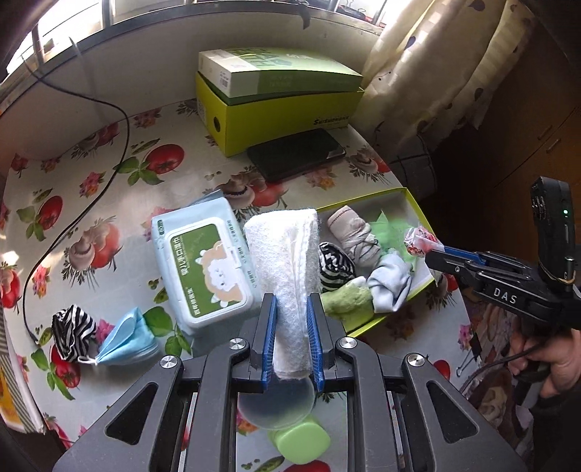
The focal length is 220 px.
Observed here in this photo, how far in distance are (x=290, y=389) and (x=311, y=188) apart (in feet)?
0.883

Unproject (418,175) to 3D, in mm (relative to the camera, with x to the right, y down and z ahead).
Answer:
(444, -232, 646)

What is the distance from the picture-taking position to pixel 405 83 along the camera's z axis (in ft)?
1.028

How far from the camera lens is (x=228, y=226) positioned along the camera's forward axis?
0.698 feet

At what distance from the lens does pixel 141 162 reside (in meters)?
0.287

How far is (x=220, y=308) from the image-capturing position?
0.574ft

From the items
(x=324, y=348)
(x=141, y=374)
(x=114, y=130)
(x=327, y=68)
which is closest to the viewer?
(x=324, y=348)

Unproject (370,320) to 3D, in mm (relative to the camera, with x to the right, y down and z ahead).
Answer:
(98, 93, 246)

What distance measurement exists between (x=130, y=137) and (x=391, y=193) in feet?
1.564

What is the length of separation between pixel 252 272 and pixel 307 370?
105 mm

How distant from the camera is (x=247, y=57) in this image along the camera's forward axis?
23.0 cm

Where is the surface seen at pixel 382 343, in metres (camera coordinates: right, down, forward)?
(0.126, 0.134, 0.259)

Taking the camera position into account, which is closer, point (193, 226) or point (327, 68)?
point (193, 226)

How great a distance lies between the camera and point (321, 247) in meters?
0.257

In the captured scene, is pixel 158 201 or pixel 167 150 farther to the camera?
pixel 167 150

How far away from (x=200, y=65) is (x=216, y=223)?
0.900 feet

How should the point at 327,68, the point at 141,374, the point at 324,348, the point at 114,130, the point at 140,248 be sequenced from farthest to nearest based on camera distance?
the point at 114,130 → the point at 327,68 → the point at 140,248 → the point at 141,374 → the point at 324,348

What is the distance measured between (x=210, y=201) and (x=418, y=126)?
0.479 m

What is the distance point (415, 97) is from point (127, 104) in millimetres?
592

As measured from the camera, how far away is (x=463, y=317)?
0.989ft

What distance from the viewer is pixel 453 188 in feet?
2.477

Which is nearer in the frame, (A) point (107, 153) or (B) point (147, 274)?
(B) point (147, 274)

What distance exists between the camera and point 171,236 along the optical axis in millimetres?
193
